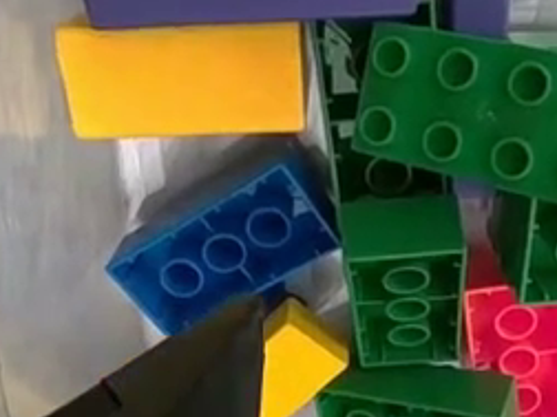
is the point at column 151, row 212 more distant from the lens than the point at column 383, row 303 Yes
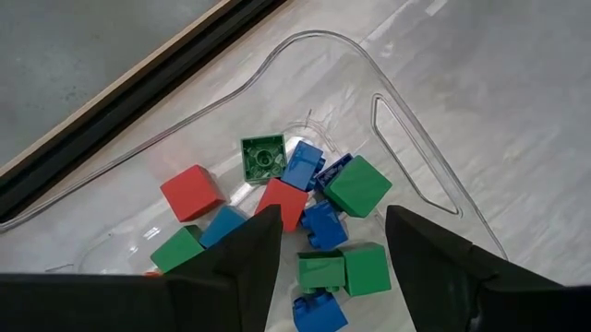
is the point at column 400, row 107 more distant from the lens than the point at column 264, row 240 Yes
